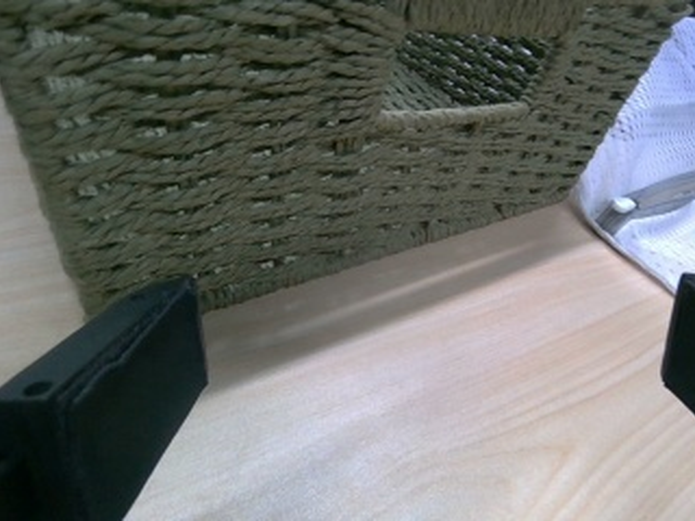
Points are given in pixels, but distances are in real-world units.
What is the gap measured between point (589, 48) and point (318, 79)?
0.13m

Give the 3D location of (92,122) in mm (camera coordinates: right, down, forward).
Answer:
(-57, -31, 110)

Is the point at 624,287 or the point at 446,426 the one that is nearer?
the point at 446,426

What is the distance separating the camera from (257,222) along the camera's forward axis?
0.17m

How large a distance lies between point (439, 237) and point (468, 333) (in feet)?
0.19

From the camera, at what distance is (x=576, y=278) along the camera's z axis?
0.785ft

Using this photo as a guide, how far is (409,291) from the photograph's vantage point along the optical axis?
0.695ft

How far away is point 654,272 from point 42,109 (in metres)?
0.28

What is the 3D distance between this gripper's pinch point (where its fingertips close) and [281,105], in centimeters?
6.8

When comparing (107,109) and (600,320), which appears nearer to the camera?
(107,109)

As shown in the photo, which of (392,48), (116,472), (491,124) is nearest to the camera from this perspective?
(116,472)

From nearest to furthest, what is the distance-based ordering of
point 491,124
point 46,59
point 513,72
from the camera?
1. point 46,59
2. point 491,124
3. point 513,72

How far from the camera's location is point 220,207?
15.1 centimetres

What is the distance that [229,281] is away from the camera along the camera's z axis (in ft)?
0.58

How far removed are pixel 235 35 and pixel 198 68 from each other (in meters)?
0.01

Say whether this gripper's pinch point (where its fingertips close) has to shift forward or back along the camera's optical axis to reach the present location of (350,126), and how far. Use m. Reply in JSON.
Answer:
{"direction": "forward", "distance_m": 0.043}

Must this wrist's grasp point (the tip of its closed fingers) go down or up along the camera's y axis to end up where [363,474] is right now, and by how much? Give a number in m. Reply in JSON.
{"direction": "down", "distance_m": 0.061}

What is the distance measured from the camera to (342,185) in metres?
0.17

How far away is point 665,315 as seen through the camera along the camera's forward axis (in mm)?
229

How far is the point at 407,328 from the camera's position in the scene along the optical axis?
0.20 meters

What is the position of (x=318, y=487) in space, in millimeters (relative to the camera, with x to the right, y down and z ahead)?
(-9, 70, 147)

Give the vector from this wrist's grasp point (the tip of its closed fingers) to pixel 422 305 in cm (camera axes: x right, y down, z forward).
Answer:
(1.4, 1.2, 9.6)

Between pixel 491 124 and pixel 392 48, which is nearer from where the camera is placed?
pixel 392 48

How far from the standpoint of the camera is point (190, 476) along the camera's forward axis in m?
0.14

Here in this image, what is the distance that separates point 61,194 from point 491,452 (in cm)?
15.3

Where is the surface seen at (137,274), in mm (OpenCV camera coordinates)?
(-64, 4, 150)

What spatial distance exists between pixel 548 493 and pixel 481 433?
0.03m
